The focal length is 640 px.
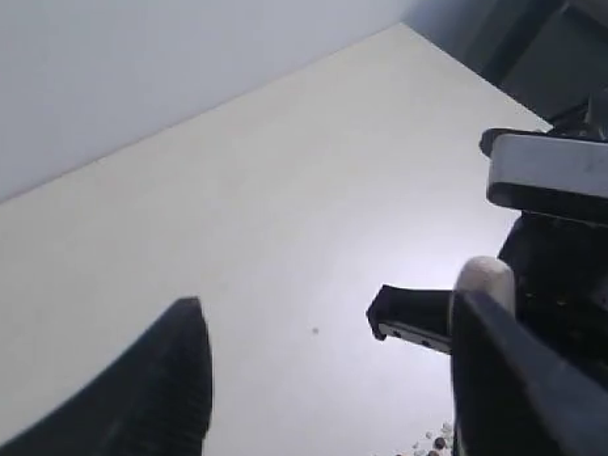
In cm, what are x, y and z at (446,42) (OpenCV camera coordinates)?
(30.8, -40.1, 136.0)

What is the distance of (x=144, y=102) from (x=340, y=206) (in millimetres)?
211

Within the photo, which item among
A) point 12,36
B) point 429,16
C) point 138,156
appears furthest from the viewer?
point 429,16

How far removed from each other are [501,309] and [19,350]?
1.217 feet

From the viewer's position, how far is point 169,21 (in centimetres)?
47.1

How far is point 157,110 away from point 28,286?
0.19m

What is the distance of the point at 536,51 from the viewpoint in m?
2.15

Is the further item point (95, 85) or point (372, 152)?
point (372, 152)

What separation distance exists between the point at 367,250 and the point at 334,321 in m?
0.10

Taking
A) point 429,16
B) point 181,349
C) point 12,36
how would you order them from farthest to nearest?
point 429,16 > point 12,36 > point 181,349

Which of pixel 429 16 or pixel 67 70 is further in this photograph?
pixel 429 16

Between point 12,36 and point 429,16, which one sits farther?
point 429,16

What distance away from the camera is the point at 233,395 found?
0.45 metres

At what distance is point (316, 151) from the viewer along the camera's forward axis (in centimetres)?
67.5

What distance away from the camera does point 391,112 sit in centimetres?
79.8

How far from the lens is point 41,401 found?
1.300 feet

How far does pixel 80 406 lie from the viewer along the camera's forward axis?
84mm

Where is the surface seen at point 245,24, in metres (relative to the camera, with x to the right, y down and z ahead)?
(-0.053, -0.183, 0.569)

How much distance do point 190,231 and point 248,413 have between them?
157 mm

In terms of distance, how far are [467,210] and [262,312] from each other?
12.35 inches

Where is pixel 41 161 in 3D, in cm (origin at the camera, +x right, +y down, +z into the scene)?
(-19.0, -4.9, 47.5)

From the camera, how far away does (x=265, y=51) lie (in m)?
0.65

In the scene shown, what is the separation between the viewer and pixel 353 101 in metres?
0.78
